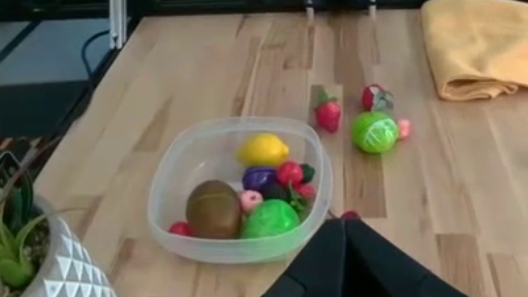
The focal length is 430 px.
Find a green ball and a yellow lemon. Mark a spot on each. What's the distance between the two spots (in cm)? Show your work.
Green ball: pixel (372, 128), depth ~ 46.6 cm
Yellow lemon: pixel (264, 151), depth ~ 43.4 cm
Difference in the image plane ~ 11.7 cm
Depth difference = 46.6 - 43.4 = 3.2 cm
Distance = sqrt(difference in the image plane**2 + depth difference**2) = sqrt(11.7**2 + 3.2**2) = 12.1 cm
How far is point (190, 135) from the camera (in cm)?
48.9
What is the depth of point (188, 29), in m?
0.72
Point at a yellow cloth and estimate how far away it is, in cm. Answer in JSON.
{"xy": [504, 44], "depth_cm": 56.8}
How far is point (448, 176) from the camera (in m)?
0.46
